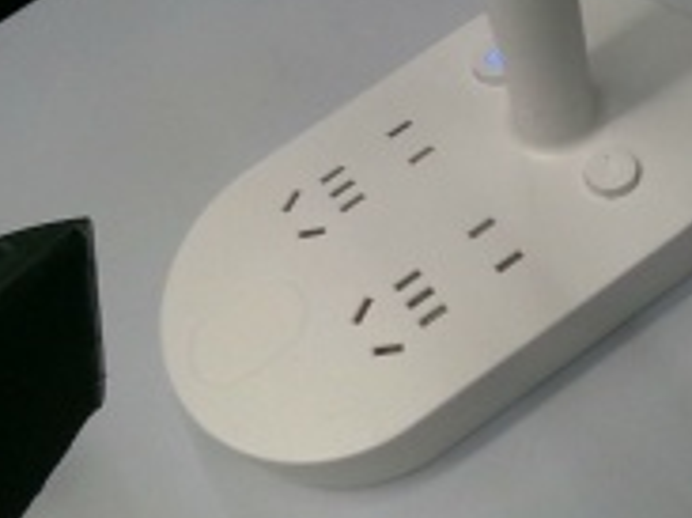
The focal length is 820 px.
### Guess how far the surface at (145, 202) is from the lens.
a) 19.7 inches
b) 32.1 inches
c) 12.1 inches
c)

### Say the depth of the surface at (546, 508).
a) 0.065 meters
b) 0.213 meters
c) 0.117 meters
b)

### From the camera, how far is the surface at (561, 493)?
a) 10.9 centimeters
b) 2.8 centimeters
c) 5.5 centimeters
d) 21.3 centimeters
d)

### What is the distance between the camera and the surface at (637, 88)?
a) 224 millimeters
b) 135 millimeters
a)

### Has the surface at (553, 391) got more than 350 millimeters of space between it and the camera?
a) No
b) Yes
a)

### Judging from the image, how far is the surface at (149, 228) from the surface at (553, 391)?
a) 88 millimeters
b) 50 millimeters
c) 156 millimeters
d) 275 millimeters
c)

